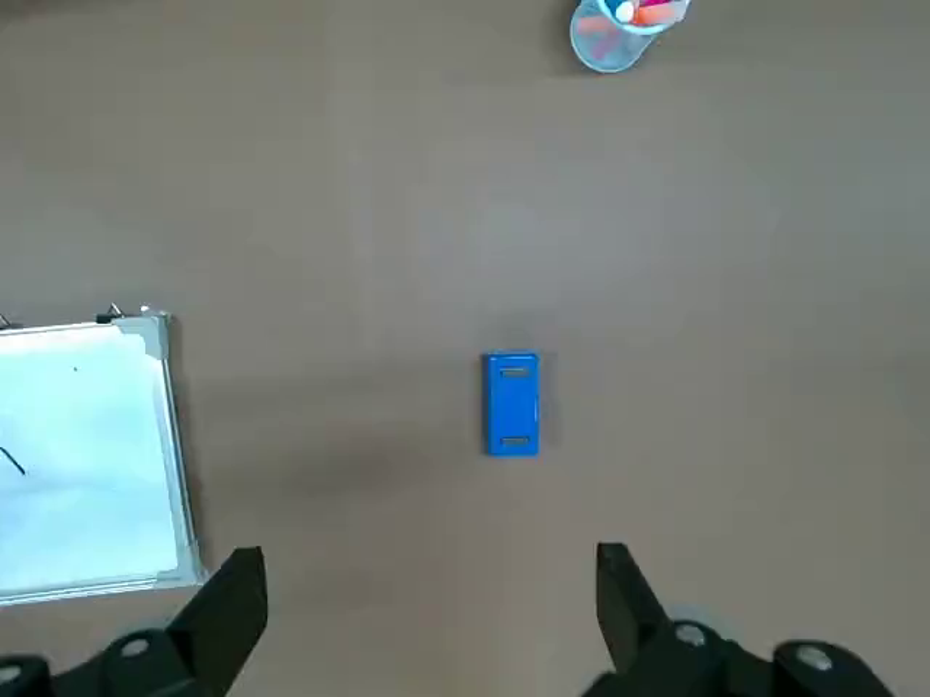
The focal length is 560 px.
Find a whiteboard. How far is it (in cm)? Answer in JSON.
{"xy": [95, 508], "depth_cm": 60.2}
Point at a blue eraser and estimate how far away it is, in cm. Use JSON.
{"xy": [512, 373], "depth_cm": 58.4}
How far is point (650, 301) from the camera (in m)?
0.612
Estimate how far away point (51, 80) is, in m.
0.562
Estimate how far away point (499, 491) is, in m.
0.626
